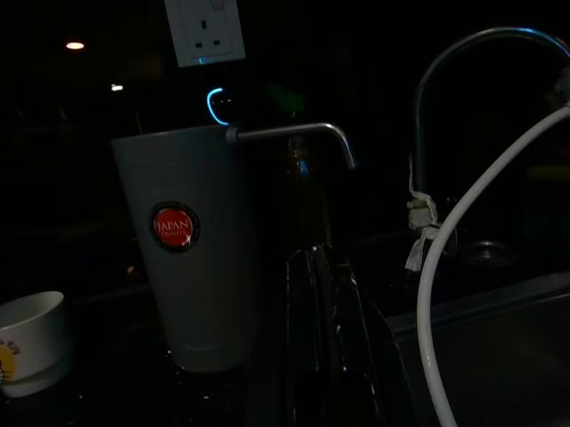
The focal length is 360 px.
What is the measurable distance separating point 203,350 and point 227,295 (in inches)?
2.43

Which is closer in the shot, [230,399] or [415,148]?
[230,399]

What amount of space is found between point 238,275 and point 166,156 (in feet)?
0.430

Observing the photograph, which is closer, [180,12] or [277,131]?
[277,131]

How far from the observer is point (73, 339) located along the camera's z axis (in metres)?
0.407

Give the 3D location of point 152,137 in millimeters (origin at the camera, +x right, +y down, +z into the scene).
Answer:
(-114, -63, 307)

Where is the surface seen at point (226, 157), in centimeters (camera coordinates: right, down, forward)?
(-5.5, -4.8, 32.9)

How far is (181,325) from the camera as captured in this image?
356 mm

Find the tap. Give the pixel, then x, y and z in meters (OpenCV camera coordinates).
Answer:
(434, 68), at (0.170, -0.166, 0.418)

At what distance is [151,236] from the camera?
0.330 metres

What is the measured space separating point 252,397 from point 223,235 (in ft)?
0.921

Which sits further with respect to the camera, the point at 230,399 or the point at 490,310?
the point at 490,310

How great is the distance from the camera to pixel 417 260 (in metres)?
0.460

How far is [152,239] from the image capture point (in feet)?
1.086

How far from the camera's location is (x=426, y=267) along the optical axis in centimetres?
32.7

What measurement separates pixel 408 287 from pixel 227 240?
0.884 ft

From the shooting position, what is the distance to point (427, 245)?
0.460 m

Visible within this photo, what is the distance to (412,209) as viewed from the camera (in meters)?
0.471
